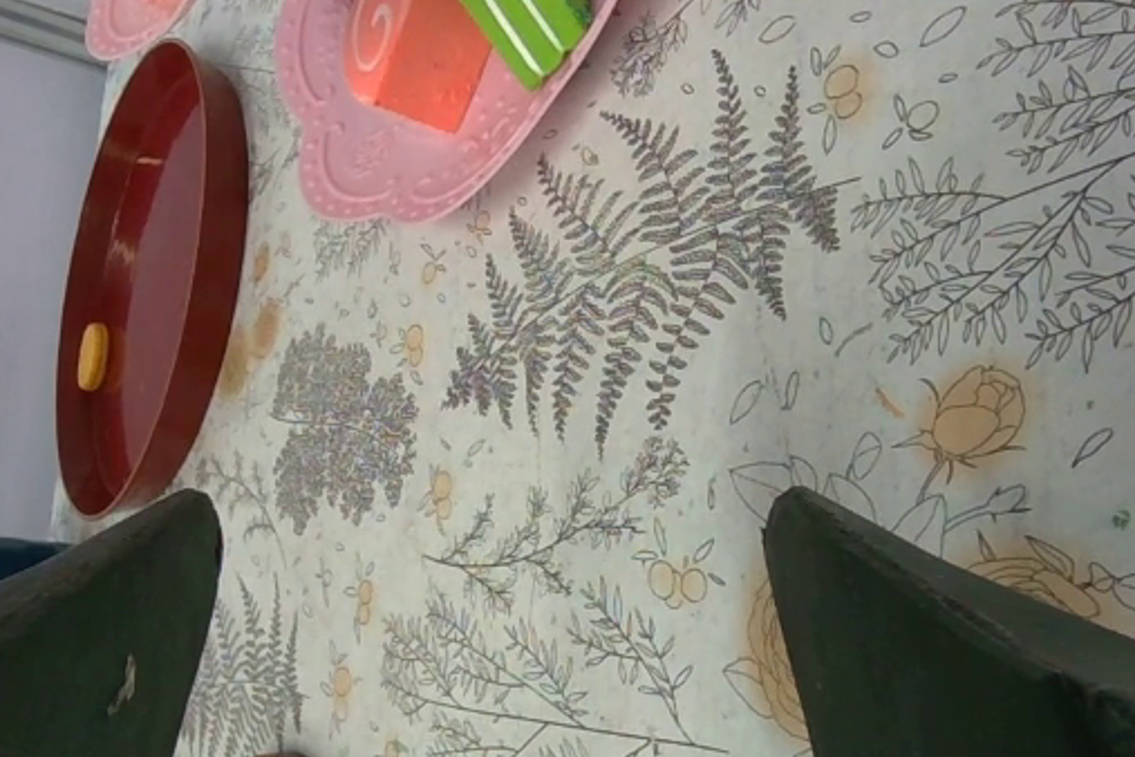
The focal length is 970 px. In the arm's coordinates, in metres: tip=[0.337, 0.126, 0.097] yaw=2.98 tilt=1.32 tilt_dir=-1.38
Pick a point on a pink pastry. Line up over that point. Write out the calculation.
Pink pastry: at (419, 50)
Going straight down, the gripper lands at: (851, 546)
Error right in the picture ≈ -0.122 m
Error up in the picture ≈ 0.174 m
Picture right, in the arm's axes = (cos(yaw), sin(yaw)) = (cos(2.98), sin(2.98)) = (-0.987, 0.161)
Picture up, in the arm's axes = (-sin(yaw), cos(yaw)) = (-0.161, -0.987)
Move = error right × picture right + error up × picture up = -0.122 × (-0.987, 0.161) + 0.174 × (-0.161, -0.987) = (0.092, -0.191) m
Target = tip + move = (0.337, 0.126) + (0.092, -0.191) = (0.429, -0.065) m
Length of the move = √(0.092² + (-0.191)²) = 0.212 m
Lined up to begin with (within 0.02 m)? 0.212 ≥ 0.02, so no
